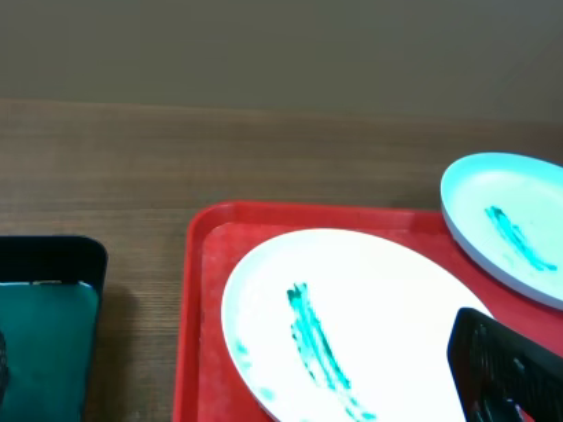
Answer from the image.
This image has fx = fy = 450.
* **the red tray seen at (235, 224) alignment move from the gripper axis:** 0.01 metres to the right, then 0.14 metres down
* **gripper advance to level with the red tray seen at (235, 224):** 0.27 metres
